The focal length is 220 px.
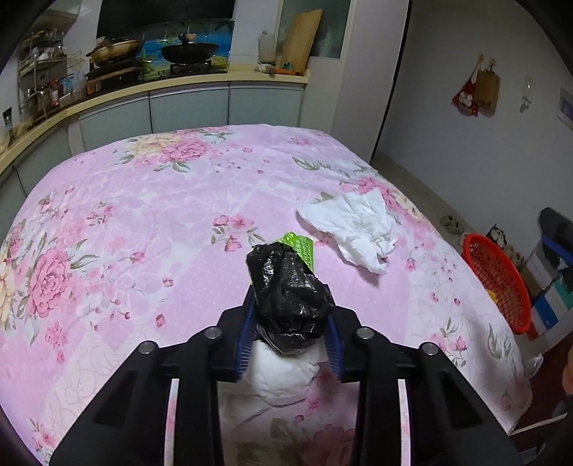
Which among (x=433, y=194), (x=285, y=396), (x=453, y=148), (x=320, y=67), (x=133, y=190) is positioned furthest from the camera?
(x=433, y=194)

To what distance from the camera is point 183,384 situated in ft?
0.16

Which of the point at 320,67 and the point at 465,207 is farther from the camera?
the point at 465,207

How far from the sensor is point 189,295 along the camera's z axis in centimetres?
14.7

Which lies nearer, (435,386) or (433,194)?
(435,386)

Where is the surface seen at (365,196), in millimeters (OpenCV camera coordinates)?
(85, -45, 225)

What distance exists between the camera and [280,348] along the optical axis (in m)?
0.10

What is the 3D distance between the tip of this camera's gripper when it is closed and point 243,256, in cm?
6.3

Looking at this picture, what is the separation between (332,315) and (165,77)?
1124mm

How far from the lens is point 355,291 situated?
0.17m

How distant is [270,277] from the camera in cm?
10.2

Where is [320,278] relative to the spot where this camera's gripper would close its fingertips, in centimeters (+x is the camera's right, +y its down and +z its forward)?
(2.8, -0.3, 4.4)

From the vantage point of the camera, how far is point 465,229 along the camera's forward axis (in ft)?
4.76

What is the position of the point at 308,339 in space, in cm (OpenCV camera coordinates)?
(1.1, 4.8, 9.6)

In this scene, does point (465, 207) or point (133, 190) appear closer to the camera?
point (133, 190)

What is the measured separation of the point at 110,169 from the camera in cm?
24.3

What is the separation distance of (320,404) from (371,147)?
1161 millimetres

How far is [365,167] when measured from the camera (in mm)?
347

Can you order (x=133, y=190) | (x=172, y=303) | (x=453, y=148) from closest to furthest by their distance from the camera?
1. (x=172, y=303)
2. (x=133, y=190)
3. (x=453, y=148)

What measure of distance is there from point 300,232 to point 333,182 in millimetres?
107

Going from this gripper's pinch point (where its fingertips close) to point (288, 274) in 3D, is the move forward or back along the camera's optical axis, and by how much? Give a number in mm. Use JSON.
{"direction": "back", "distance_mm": 29}

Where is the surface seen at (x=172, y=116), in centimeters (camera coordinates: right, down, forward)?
(-49.5, -53.0, 76.4)

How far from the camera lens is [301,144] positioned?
0.37 m

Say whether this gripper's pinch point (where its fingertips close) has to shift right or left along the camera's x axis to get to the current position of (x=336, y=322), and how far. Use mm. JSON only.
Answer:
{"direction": "right", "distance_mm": 21}

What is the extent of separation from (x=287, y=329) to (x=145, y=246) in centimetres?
15.1

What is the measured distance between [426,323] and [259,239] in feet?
0.54

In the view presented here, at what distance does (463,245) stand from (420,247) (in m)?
0.14
